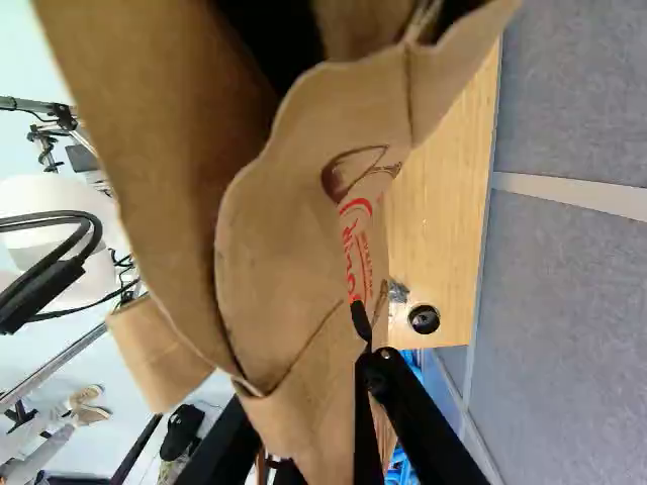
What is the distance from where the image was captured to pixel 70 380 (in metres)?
1.669

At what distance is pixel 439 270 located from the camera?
0.637 metres

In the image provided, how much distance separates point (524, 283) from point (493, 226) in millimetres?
154

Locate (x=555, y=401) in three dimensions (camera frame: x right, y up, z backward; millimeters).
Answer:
(436, -294, -459)

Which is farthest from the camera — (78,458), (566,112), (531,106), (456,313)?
(78,458)

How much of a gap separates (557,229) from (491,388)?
1.691 feet

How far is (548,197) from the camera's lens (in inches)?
16.81

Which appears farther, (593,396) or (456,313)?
(456,313)

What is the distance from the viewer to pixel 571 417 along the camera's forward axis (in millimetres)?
423

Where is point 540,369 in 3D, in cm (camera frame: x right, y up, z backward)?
(43.2, -24.5, -49.4)

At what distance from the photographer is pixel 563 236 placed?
16.06 inches

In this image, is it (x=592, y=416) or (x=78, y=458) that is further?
(x=78, y=458)

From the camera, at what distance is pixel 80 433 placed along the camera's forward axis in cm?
185.9

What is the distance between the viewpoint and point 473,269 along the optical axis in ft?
2.063

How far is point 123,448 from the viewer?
6.283ft

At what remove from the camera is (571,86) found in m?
0.355

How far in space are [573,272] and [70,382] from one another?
2782 millimetres

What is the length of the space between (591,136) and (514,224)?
0.719 ft

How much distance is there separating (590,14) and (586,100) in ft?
0.366

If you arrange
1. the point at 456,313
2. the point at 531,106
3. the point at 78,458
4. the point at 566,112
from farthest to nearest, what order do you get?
the point at 78,458 → the point at 456,313 → the point at 531,106 → the point at 566,112

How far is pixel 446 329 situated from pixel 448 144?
0.496 m

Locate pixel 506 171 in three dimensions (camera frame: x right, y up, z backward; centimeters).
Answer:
(38.1, 17.7, -52.6)
